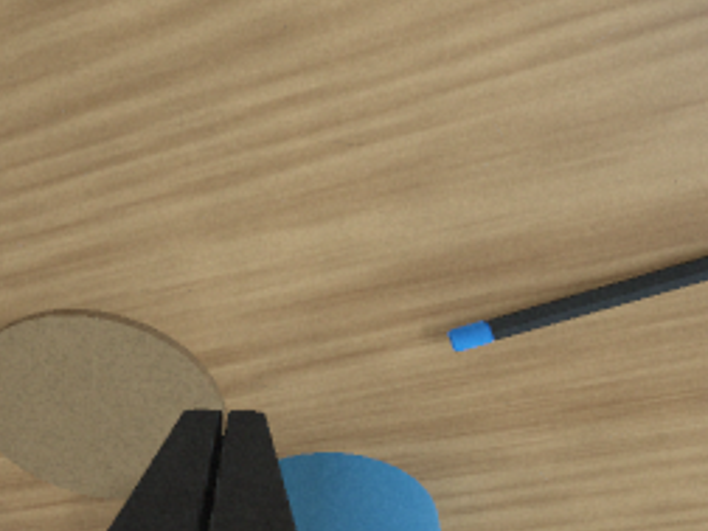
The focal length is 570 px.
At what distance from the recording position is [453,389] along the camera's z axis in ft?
0.748

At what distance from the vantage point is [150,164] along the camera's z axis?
0.558 feet

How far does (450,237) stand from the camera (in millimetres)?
190

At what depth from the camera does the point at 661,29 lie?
15.8 centimetres

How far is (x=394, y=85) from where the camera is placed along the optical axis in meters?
0.161

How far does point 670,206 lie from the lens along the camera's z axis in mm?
188

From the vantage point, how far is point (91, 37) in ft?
0.487

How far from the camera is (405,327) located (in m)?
0.210
